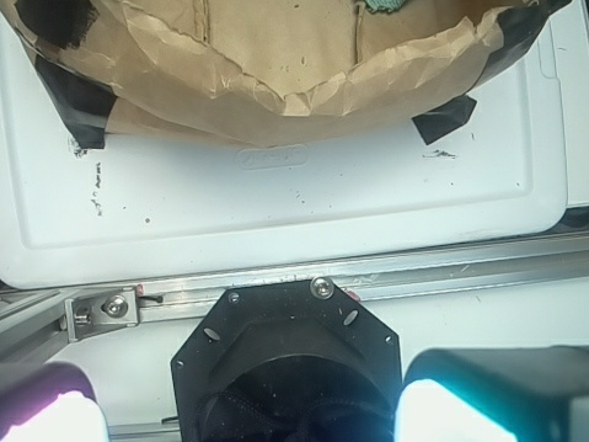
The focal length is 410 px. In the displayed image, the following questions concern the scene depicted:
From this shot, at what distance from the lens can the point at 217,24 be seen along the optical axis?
0.273 m

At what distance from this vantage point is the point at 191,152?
30.4 centimetres

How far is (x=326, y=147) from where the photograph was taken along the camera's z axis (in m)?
0.310

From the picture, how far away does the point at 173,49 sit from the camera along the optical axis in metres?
0.150

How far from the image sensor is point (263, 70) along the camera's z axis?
0.908 ft

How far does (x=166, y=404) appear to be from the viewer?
311 mm

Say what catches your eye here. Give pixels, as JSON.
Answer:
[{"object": "metal rail", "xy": [453, 267]}, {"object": "white tray", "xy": [293, 208]}]
